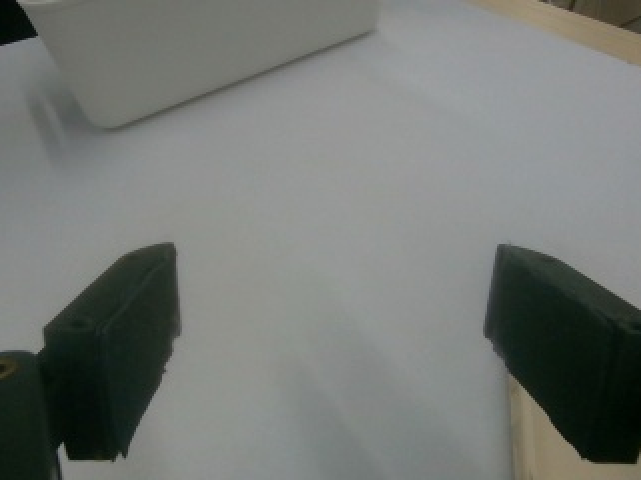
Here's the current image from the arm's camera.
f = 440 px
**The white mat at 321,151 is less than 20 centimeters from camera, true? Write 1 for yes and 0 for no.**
0

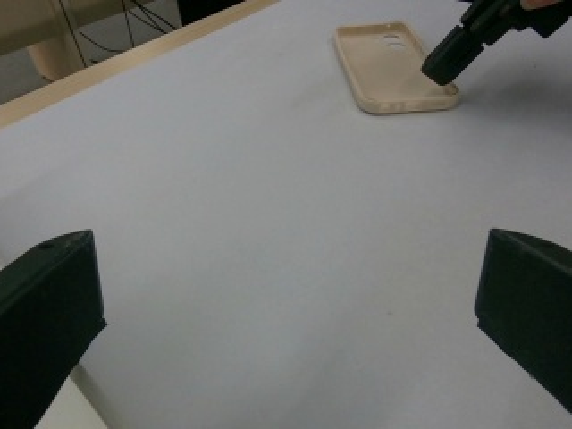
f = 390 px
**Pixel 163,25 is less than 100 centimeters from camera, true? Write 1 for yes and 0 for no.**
0

